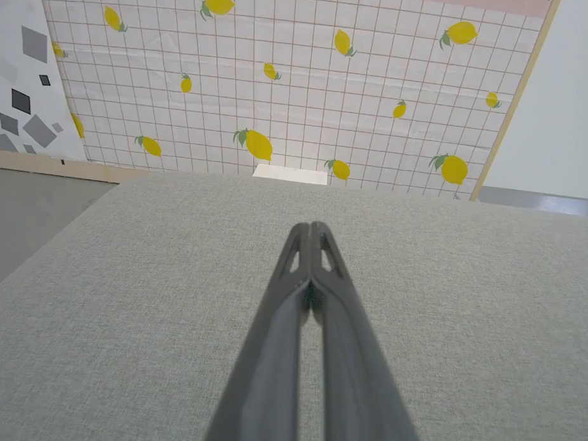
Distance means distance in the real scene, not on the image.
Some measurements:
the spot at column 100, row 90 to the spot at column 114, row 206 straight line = 71.3 centimeters
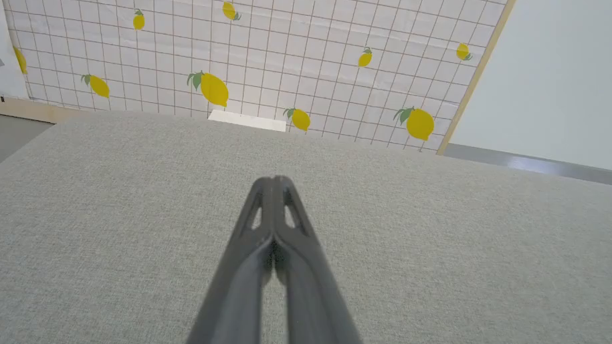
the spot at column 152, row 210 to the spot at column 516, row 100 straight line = 121.2 centimeters
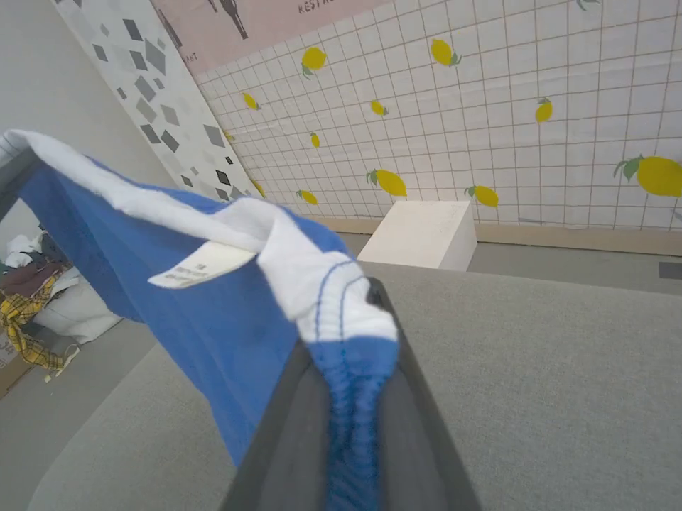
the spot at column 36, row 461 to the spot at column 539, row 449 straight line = 138.4 centimeters
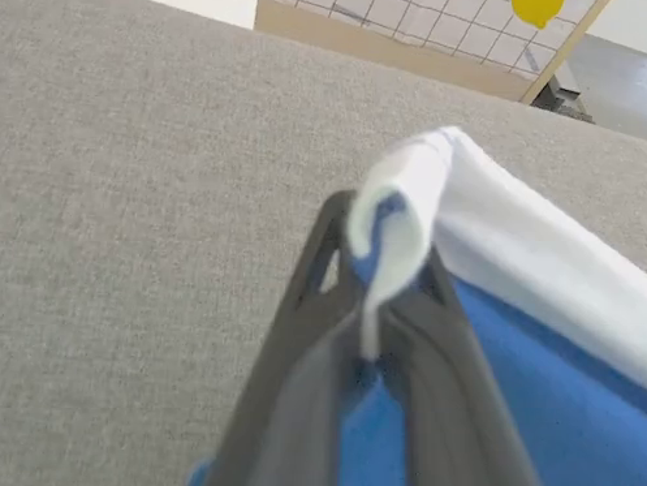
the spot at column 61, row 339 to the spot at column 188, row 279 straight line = 4.7 centimeters
